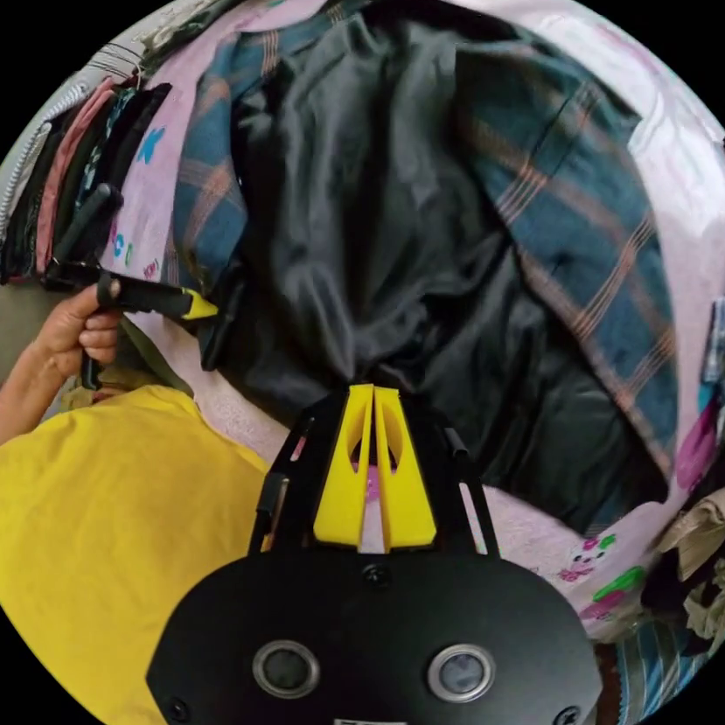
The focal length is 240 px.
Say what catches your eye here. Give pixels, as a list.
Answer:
- plaid vest [439,247]

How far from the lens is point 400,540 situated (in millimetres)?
52

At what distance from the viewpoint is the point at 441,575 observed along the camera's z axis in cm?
3.8

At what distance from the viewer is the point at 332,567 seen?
0.042 meters

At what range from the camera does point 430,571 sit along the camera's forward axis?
4.0cm

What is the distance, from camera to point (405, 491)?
65 mm
